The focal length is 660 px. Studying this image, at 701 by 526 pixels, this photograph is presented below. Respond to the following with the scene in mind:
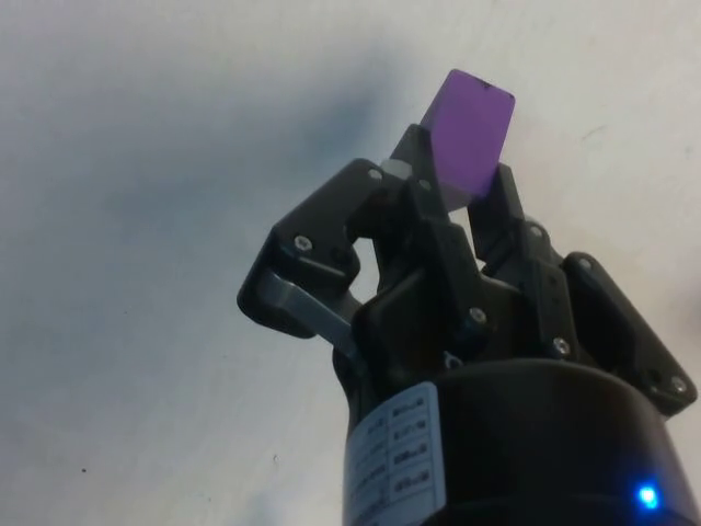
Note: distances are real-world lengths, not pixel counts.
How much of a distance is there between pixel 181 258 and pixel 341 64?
13.8cm

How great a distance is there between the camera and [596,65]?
1.011ft

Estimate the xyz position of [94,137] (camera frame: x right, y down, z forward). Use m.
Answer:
(-0.125, -0.067, 0.326)

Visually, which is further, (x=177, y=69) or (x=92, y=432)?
(x=92, y=432)

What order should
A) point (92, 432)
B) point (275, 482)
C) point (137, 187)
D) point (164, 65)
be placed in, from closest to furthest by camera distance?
point (164, 65) → point (137, 187) → point (92, 432) → point (275, 482)

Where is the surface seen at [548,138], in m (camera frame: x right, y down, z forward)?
(0.096, -0.067, 0.328)

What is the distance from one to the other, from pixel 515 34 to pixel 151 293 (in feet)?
0.769

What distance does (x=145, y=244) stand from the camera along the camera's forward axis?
361 millimetres

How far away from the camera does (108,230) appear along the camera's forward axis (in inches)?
14.03

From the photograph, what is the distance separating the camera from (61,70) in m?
0.307

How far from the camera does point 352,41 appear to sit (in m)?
0.300

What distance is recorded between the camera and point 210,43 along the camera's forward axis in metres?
0.301

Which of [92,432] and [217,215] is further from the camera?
[92,432]

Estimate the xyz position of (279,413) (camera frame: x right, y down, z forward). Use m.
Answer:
(-0.047, 0.091, 0.434)

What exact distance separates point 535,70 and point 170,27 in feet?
0.544

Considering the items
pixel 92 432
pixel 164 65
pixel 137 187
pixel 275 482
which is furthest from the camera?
pixel 275 482

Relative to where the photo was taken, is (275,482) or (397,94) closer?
(397,94)

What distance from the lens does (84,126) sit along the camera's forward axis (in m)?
0.323

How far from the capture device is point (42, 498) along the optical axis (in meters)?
0.477

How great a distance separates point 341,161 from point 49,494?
33.0 centimetres

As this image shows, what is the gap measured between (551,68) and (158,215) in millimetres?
208

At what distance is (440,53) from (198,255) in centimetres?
16.6

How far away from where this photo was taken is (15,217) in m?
0.351
